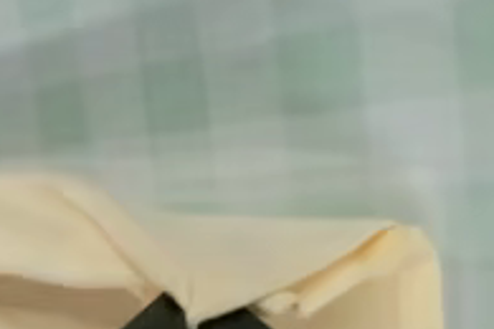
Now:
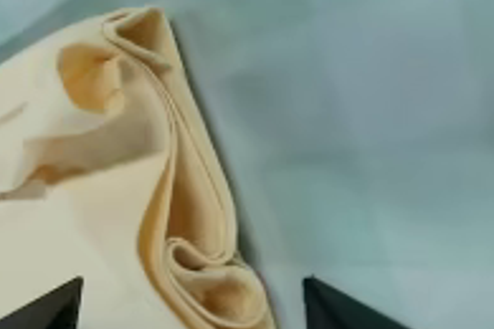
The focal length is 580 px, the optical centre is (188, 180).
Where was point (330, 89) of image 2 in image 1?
out of view
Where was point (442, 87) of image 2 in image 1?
out of view
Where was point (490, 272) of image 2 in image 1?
out of view
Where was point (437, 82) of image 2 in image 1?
out of view
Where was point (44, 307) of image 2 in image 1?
on the gripper
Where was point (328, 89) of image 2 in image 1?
out of view
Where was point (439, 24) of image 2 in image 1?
out of view
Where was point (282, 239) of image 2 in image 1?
out of view
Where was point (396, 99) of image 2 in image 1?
out of view
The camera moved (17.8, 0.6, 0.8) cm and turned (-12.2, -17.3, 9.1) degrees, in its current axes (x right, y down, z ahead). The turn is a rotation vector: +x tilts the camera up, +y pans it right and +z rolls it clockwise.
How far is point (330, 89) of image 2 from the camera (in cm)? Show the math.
Same point in image 1: out of view, so can't triangulate
Estimated depth ~ 17.7 cm
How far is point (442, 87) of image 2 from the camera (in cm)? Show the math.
Same point in image 1: out of view, so can't triangulate
Estimated depth ~ 15.5 cm
